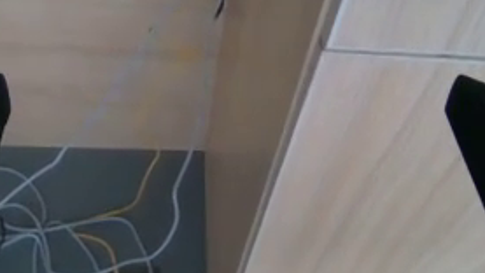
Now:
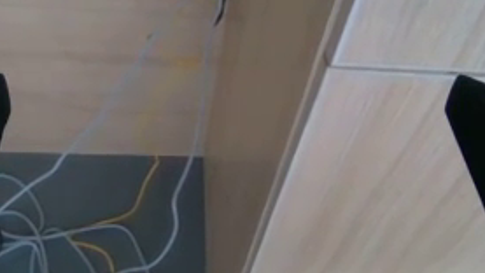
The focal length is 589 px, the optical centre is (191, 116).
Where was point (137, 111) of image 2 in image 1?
[138, 104]
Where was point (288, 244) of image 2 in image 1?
[285, 229]
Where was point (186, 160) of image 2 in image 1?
[186, 153]
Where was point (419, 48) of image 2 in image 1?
[411, 31]
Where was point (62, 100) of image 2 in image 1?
[64, 94]
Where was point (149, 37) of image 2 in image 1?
[150, 31]
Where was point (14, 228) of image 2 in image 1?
[17, 220]
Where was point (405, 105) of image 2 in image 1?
[398, 89]
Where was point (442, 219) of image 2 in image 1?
[436, 204]
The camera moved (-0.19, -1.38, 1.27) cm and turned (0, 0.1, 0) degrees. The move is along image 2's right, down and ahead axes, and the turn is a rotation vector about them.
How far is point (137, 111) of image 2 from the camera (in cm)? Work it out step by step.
Same point in image 1: (138, 104)
Lens distortion: small
With the camera's turn undone = (138, 104) rotated by (0, -0.1, 0) degrees = (137, 104)
Shift in y = 104 - 111 = -7 px, too small to triangulate
Depth by eye ≈ 121.5 cm
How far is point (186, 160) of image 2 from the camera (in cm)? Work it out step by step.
Same point in image 1: (186, 153)
Lens distortion: small
With the camera's turn undone = (186, 153) rotated by (0, -0.1, 0) degrees = (185, 153)
Shift in y = 153 - 160 = -7 px, too small to triangulate
Depth by eye ≈ 133.4 cm
